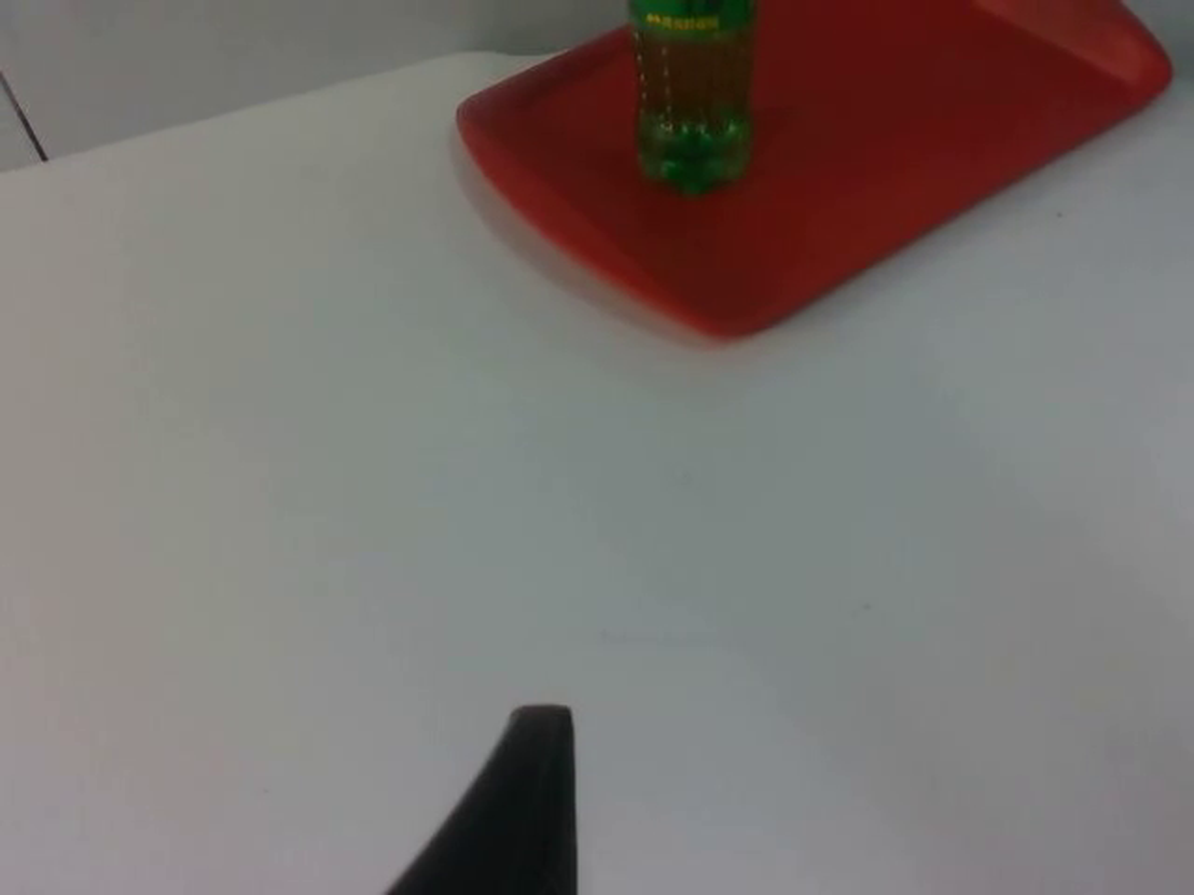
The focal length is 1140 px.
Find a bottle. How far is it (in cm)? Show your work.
Pixel: (694, 45)
Opposite edges: (638, 96), (749, 96)
Size in pixels = 749 − 638 = 111 px
Actual size ≈ 5.8 cm
Depth = focal length × actual size / size in pixels = 1140 × 5.8 / 111 = 59.6 cm
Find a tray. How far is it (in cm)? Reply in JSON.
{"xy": [902, 110], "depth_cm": 67.2}
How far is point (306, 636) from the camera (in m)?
0.465
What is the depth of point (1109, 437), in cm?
50.6
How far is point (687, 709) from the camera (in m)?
0.433
